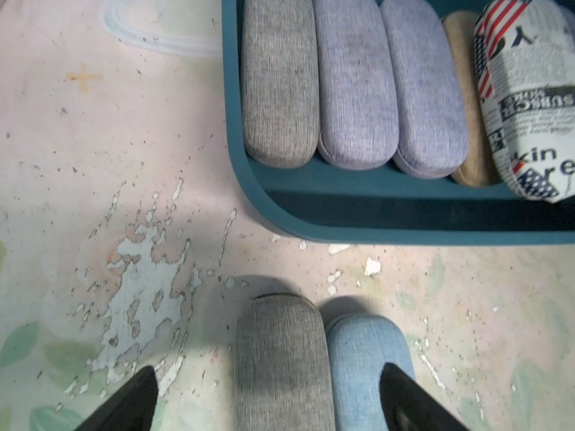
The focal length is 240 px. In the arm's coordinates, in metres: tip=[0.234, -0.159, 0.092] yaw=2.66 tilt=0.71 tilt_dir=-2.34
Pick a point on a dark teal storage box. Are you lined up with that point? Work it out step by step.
Dark teal storage box: pixel (330, 204)
Going straight down, the gripper lands at: (249, 336)
Error right in the image ≈ 0.069 m
Error up in the image ≈ 0.088 m
Image right, in the arm's axes = (cos(yaw), sin(yaw)) = (cos(2.66), sin(2.66)) = (-0.886, 0.463)
Image up, in the arm's axes = (-sin(yaw), cos(yaw)) = (-0.463, -0.886)
Move = error right * image right + error up * image up = 0.069 * (-0.886, 0.463) + 0.088 * (-0.463, -0.886) = (-0.102, -0.046) m
Goal = tip + move = (0.234, -0.159) + (-0.102, -0.046) = (0.132, -0.205) m
Distance to move = sqrt((-0.102)^2 + (-0.046)^2) = 0.112 m
Lined up (within 0.02 m)? 0.112 >= 0.02, so no
